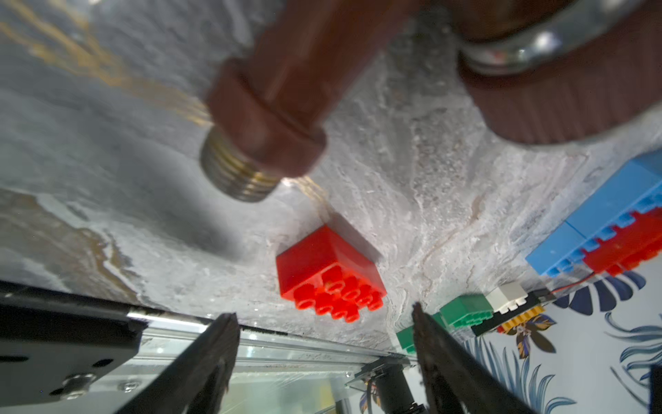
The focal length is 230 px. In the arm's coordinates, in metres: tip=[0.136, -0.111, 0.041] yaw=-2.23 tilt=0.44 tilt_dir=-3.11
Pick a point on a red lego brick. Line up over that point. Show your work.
Red lego brick: pixel (329, 278)
Where the gripper would land: (315, 286)
Offset right in the picture ≈ 0.006 m
Offset up in the picture ≈ 0.003 m
Picture right, in the arm's axes = (cos(yaw), sin(yaw)) = (cos(-2.23), sin(-2.23)) = (-0.612, -0.790)
Picture up, in the arm's axes = (-sin(yaw), cos(yaw)) = (0.790, -0.612)
Move = offset right * picture right + offset up * picture up = 0.006 * (-0.612, -0.790) + 0.003 * (0.790, -0.612) = (-0.001, -0.007) m
Goal = tip + move = (0.136, -0.111) + (-0.001, -0.007) = (0.135, -0.118) m
Distance to move = sqrt((-0.001)^2 + (-0.007)^2) = 0.007 m
Lined up before moving (within 0.02 m)? 0.007 < 0.02, so yes
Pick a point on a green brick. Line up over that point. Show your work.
Green brick: pixel (467, 309)
Where the gripper would land: (315, 286)
Offset right in the picture ≈ 0.177 m
Offset up in the picture ≈ -0.176 m
Picture right, in the arm's axes = (cos(yaw), sin(yaw)) = (cos(-2.23), sin(-2.23)) = (-0.612, -0.790)
Picture up, in the arm's axes = (-sin(yaw), cos(yaw)) = (0.790, -0.612)
Move = offset right * picture right + offset up * picture up = 0.177 * (-0.612, -0.790) + (-0.176) * (0.790, -0.612) = (-0.247, -0.032) m
Goal = tip + move = (0.136, -0.111) + (-0.247, -0.032) = (-0.111, -0.143) m
Distance to move = sqrt((-0.247)^2 + (-0.032)^2) = 0.249 m
Lined up before moving (within 0.02 m)? 0.249 >= 0.02, so no
